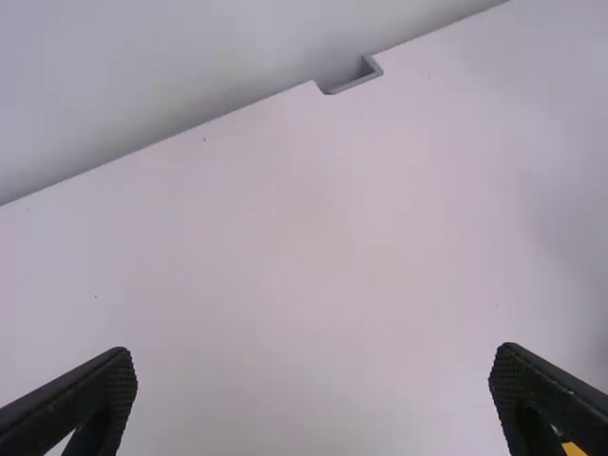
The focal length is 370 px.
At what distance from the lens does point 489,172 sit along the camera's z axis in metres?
0.302

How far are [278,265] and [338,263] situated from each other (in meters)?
0.045

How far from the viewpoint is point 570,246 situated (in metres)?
0.266

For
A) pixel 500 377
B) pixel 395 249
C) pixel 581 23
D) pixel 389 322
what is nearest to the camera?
pixel 500 377

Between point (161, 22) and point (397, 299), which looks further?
point (161, 22)

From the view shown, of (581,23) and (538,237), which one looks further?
(581,23)

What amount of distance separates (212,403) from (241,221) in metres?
0.136

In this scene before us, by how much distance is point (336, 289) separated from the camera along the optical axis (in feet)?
0.883

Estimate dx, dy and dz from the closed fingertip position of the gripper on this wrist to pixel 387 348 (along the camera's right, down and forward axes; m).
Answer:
(0.049, 0.043, 0.152)

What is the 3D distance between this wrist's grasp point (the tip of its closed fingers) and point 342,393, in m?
0.159

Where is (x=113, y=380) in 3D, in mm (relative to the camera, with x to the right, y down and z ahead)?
(-46, 34, 85)

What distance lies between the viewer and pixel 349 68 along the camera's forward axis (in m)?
0.409

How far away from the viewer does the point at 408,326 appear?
0.826ft

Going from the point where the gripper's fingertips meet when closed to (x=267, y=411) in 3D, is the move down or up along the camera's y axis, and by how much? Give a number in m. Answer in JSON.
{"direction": "down", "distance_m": 0.081}

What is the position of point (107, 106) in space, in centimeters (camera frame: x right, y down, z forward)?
(-18.4, -11.3, 33.2)

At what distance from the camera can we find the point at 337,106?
35.5 cm

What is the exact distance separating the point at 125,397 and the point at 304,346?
171 mm

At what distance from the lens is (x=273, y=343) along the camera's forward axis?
255 mm

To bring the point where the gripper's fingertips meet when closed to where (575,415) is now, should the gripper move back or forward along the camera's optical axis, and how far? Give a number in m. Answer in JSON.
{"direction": "back", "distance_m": 0.029}

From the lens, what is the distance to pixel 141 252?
0.985 feet

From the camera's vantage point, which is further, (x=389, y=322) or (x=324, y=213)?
(x=324, y=213)

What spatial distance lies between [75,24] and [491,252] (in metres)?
0.349

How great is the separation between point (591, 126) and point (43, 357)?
472 millimetres

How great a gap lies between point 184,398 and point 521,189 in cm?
29.2

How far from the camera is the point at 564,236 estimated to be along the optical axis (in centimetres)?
27.0

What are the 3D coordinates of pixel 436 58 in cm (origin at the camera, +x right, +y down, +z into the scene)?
(12.6, -17.5, 37.2)

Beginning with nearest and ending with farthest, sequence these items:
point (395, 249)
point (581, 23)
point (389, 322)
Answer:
point (389, 322) < point (395, 249) < point (581, 23)
